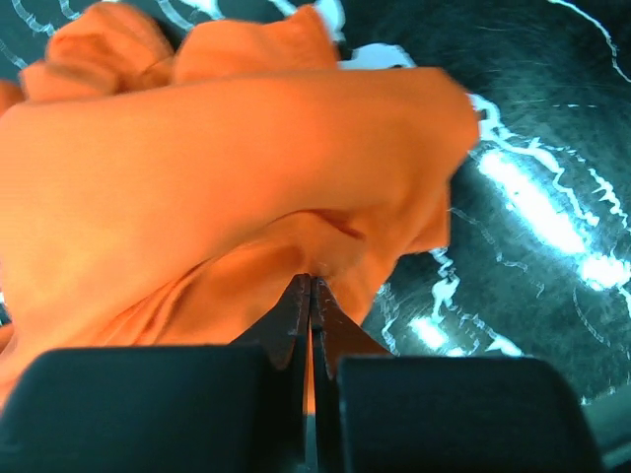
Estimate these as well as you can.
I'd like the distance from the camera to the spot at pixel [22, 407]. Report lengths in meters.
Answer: About 0.030m.
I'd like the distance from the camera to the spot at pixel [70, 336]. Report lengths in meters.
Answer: About 0.150m.
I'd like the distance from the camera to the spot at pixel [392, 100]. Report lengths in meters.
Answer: About 0.112m.
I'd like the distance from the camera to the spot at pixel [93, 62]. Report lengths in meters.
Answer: About 0.162m.
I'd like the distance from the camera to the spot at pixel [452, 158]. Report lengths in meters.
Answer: About 0.121m.
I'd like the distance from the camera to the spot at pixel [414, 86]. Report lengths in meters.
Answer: About 0.113m.
